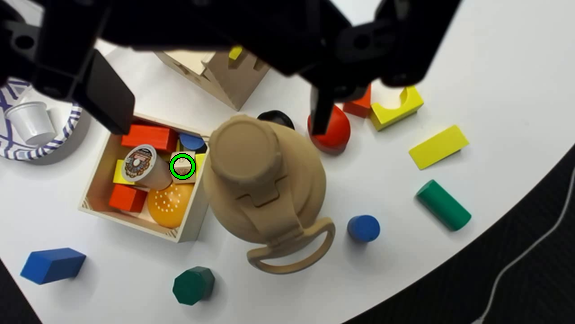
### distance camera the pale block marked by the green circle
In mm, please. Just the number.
412

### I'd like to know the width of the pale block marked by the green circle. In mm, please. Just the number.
31

